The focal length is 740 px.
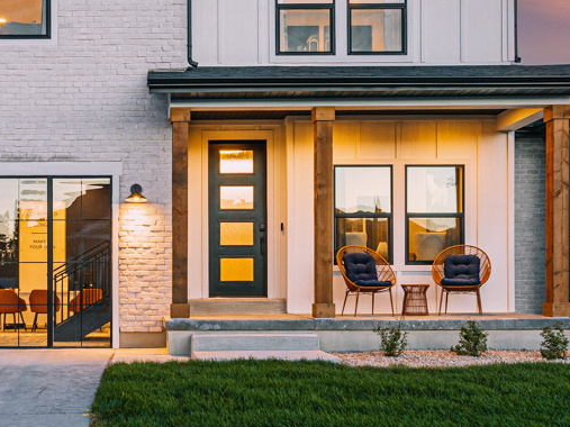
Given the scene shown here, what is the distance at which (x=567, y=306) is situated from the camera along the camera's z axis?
36.4 feet

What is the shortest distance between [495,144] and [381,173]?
1.85m

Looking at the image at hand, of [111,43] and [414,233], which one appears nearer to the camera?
[111,43]

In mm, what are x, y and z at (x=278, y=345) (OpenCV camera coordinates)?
(-153, 1730, 10178)

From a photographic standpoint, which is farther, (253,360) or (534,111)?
(534,111)

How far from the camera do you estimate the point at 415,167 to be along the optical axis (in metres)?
12.1

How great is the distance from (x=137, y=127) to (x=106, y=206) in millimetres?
1223

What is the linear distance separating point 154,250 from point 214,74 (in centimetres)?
266

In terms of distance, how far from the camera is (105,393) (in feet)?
24.4

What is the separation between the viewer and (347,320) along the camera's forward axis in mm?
10605

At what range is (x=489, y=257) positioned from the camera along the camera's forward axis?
1227cm

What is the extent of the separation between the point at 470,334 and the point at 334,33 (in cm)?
484

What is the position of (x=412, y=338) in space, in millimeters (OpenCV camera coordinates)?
(1699, 1704, 10848)

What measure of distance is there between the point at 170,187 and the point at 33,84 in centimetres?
246

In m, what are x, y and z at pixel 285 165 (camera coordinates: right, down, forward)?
(-0.06, -0.79, 11.72)

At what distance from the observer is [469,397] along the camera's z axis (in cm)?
754

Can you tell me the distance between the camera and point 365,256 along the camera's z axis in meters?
11.4

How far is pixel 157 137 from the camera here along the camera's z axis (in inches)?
414

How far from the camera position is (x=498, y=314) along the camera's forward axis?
12.0m

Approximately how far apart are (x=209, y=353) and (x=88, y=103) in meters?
3.88

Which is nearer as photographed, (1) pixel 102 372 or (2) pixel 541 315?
(1) pixel 102 372
